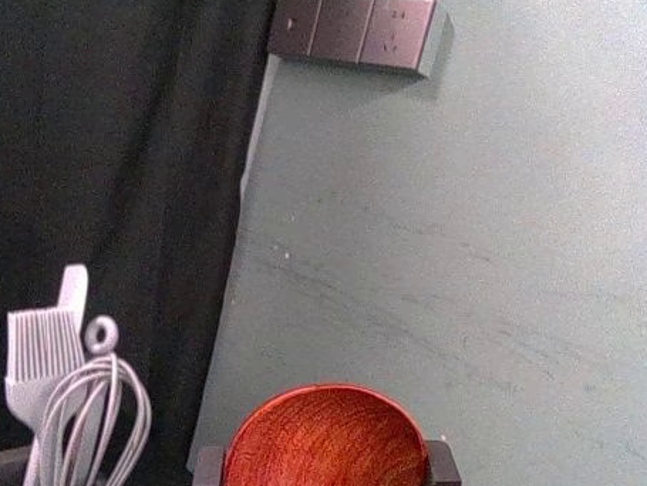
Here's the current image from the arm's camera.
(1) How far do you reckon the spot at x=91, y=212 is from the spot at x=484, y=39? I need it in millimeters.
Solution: 589 millimetres
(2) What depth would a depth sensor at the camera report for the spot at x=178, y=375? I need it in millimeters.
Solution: 929 millimetres
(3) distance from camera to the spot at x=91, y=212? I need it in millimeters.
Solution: 818 millimetres
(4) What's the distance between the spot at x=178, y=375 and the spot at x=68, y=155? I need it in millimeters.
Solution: 401 millimetres
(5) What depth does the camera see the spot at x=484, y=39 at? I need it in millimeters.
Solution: 691 millimetres
